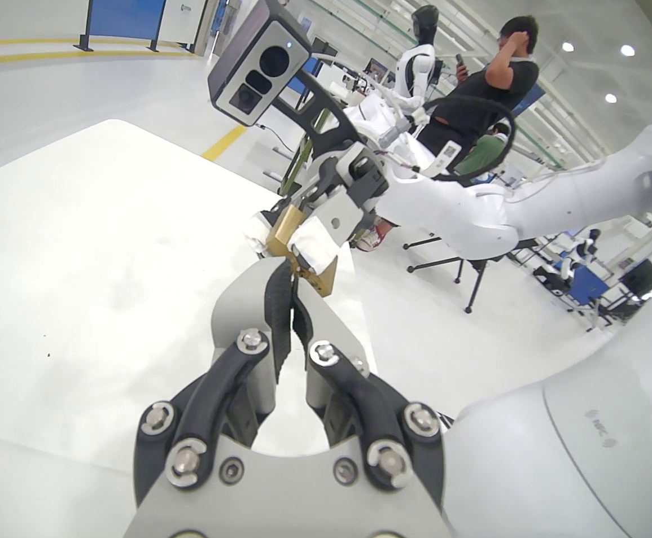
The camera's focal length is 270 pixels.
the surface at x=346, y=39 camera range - 4.93 metres
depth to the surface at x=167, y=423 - 0.06 metres
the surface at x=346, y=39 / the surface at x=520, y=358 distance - 5.69 metres
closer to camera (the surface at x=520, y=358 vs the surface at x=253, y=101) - the surface at x=253, y=101
